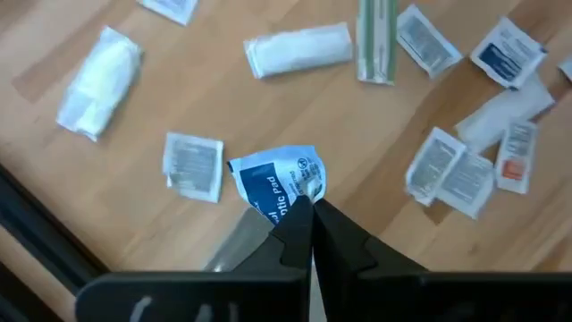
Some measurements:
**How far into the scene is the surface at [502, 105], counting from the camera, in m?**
0.254m from the camera.

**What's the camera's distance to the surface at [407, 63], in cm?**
The surface at [407, 63] sits about 25.1cm away.

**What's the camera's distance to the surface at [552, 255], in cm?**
It's roughly 25.7cm from the lens.

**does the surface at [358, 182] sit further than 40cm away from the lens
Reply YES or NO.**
NO

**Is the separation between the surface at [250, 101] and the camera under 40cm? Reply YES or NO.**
YES

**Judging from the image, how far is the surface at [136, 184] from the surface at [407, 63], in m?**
Close to 0.255m.

